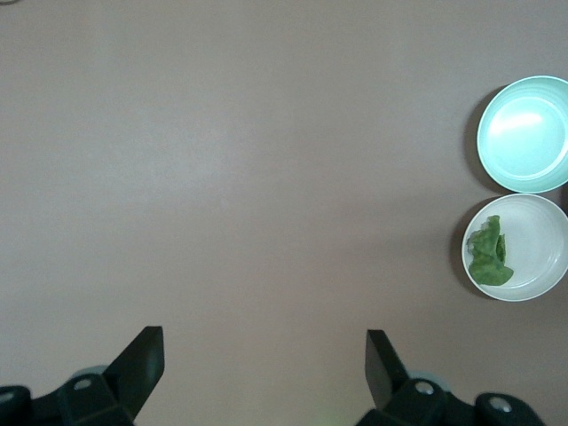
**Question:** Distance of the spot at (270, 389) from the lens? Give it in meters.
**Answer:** Depth: 0.681 m.

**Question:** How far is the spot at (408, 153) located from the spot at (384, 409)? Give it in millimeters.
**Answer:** roughly 579 mm

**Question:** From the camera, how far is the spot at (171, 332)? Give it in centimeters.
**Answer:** It's about 67.2 cm away.

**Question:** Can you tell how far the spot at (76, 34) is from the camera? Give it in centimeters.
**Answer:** About 60.5 cm.

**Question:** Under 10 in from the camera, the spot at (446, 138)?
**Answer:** no

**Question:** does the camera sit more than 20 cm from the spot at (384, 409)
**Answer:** no

